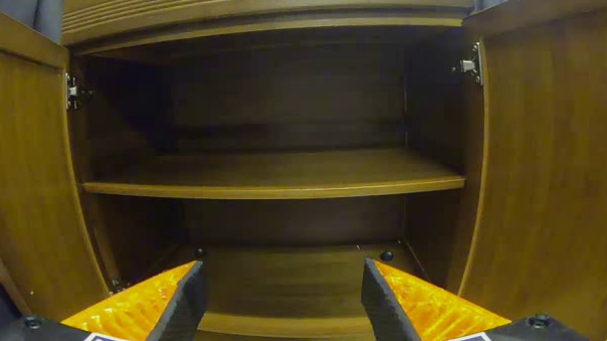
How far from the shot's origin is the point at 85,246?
0.396m

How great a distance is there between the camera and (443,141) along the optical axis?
47.4 cm

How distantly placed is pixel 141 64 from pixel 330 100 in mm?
424

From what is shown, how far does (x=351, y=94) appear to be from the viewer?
0.704 meters

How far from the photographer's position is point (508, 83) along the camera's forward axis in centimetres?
27.3

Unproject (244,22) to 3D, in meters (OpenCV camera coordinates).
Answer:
(-0.066, -0.190, 0.328)

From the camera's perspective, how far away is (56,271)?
0.307 meters

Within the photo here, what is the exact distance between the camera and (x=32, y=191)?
0.282 m

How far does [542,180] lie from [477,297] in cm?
20.8

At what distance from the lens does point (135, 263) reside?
1.834 feet

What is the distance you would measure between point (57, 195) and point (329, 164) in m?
0.419

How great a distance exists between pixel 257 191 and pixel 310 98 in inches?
14.58

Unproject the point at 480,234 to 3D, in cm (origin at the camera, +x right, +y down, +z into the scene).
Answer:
(22.1, 9.7, 35.5)

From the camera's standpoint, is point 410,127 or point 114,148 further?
point 410,127

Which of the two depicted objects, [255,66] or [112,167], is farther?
[255,66]

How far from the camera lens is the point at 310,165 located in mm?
530

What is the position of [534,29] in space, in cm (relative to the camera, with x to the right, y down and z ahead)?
(21.1, -13.2, 20.7)

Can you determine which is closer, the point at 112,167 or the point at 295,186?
the point at 295,186

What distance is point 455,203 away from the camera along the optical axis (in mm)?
432

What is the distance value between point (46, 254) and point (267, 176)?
33.9cm

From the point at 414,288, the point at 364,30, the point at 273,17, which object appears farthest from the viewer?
the point at 364,30

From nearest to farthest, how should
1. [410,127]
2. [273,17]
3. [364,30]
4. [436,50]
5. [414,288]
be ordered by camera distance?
[414,288]
[273,17]
[364,30]
[436,50]
[410,127]

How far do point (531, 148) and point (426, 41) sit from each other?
331 millimetres
